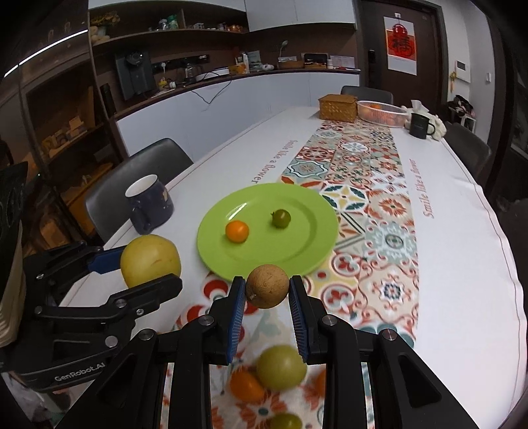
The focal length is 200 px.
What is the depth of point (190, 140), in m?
1.090
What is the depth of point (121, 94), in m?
0.843
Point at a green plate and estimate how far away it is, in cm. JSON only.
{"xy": [297, 247], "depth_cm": 28.4}
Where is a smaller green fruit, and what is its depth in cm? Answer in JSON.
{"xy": [281, 218], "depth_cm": 30.5}
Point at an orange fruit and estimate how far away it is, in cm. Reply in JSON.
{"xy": [237, 231], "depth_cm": 29.1}
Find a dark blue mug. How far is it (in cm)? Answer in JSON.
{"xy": [149, 198], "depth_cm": 33.1}
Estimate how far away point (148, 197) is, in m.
0.328
